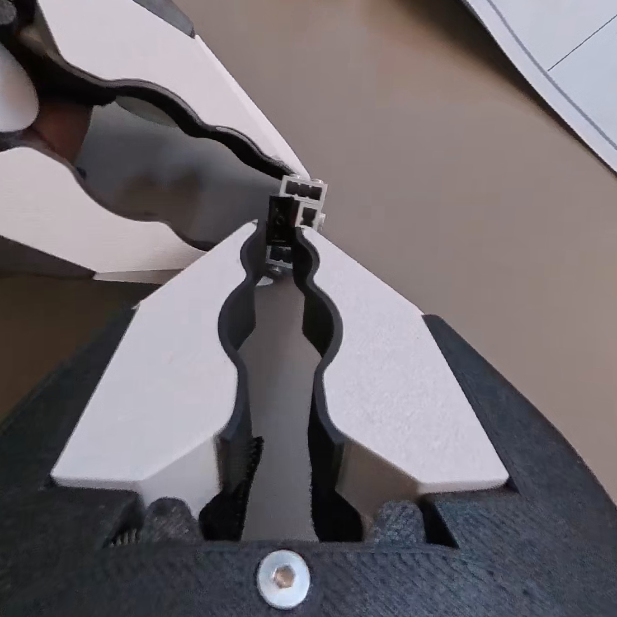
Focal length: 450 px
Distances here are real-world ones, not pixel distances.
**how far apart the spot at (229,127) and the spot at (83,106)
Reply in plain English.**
Approximately 5.8 centimetres.

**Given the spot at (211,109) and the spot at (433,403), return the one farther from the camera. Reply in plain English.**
That's the spot at (211,109).

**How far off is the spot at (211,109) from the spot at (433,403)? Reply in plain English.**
Estimated: 10.9 centimetres.

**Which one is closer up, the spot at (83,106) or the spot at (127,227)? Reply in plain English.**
Pretty sure it's the spot at (127,227).

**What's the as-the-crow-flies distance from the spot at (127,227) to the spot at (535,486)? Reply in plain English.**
approx 11.7 centimetres

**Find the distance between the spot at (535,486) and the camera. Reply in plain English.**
It's roughly 6.9 centimetres from the lens.

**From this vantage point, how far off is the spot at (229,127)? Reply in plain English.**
Maybe 13.8 centimetres.

